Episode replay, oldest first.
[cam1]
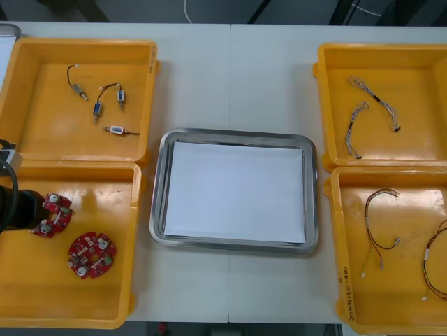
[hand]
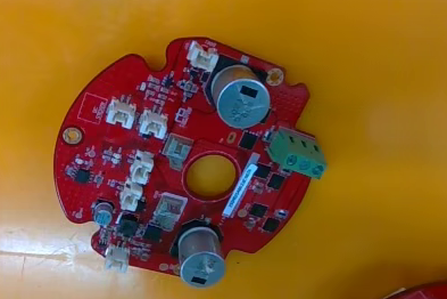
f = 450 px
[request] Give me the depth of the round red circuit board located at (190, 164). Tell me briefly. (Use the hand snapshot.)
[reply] Roughly 15.7 centimetres from the viewpoint.
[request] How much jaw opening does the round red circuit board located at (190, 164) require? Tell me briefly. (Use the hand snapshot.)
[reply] Just about 9.2 centimetres.
